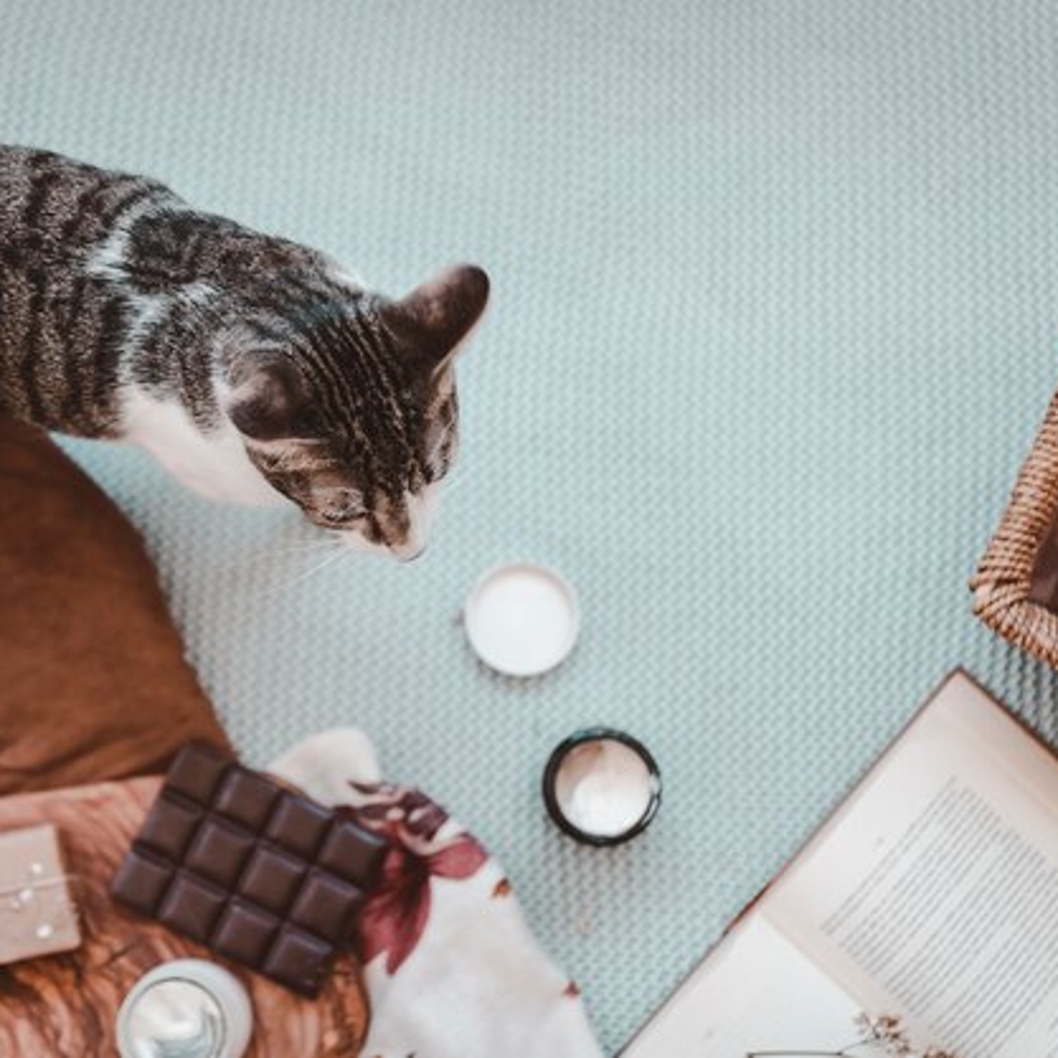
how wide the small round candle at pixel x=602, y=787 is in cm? 6.0 cm.
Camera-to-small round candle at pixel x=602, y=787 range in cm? 112.8 cm.
